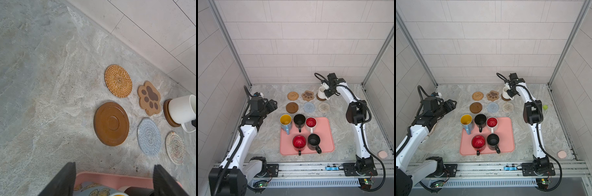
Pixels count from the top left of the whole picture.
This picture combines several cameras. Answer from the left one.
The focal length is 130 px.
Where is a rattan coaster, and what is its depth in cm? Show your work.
Pixel: (118, 80)
Edge pixels: (110, 65), (125, 97)
Size in pixels = √((125 - 110)² + (97 - 65)²) = 35 px
Physical size ≈ 10.9 cm
Distance = focal length · physical size / size in pixels = 130 · 10.9 / 35 = 40.5 cm
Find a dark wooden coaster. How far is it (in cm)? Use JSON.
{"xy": [168, 116], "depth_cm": 51.4}
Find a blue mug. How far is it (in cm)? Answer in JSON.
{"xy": [94, 192], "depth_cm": 20.7}
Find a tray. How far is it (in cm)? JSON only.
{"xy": [106, 179], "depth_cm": 29.9}
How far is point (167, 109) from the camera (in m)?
0.525
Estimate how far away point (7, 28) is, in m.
0.289
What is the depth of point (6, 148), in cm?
22.8
